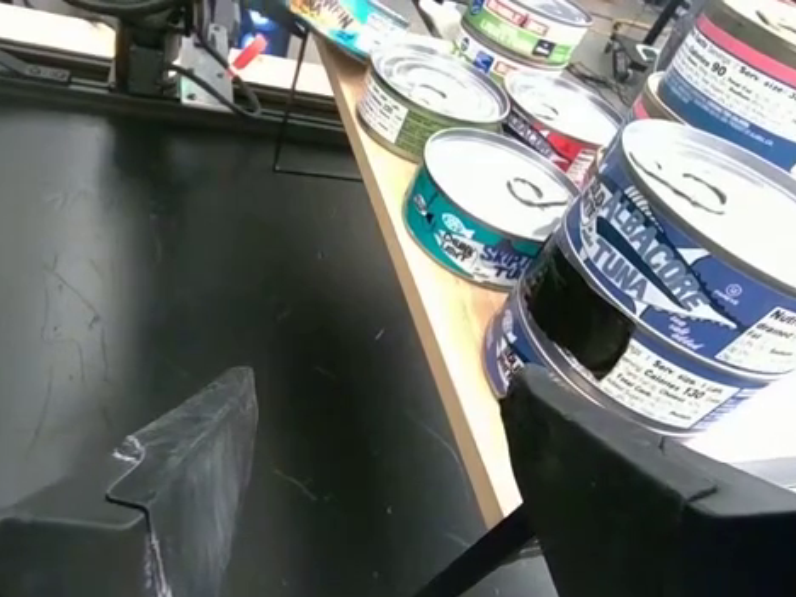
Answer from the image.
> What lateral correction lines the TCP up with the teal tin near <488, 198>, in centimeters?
5.7 centimeters right or so.
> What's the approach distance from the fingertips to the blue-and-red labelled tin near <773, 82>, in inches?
Roughly 4.8 inches ahead of the tips.
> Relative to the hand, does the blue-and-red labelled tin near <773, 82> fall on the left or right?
That's right.
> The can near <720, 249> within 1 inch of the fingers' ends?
Nope.
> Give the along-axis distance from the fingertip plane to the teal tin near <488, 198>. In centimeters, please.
15.5 centimeters from the fingertips.
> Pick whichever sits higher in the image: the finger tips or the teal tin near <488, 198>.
The teal tin near <488, 198> is higher in the image.
